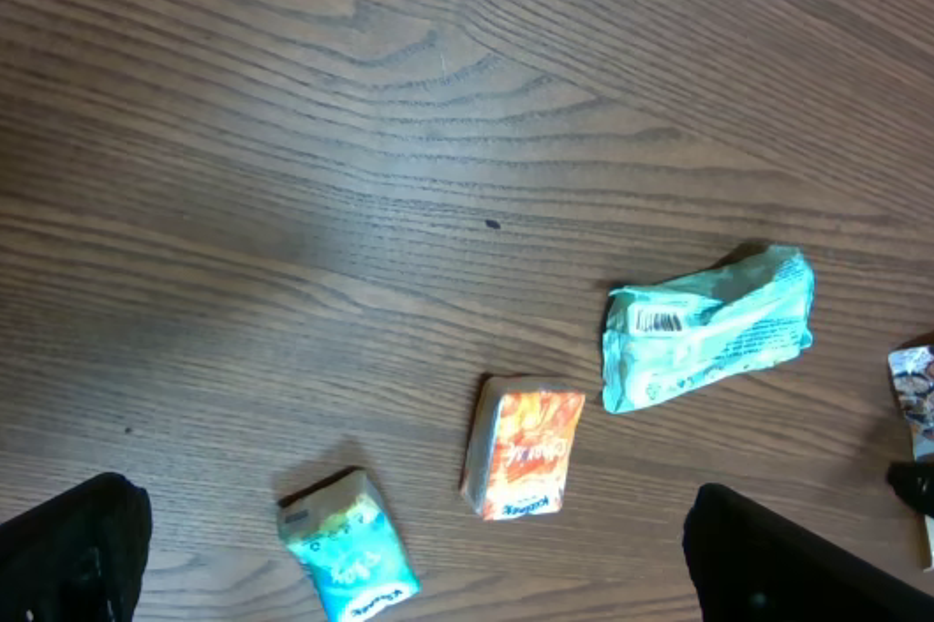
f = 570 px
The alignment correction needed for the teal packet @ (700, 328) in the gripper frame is 0.157 m right and 0.074 m down.
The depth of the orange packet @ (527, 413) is 0.297 m.
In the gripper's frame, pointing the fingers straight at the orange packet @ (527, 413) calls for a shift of 0.061 m right and 0.108 m down.
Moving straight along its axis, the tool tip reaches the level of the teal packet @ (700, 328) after 0.202 m.
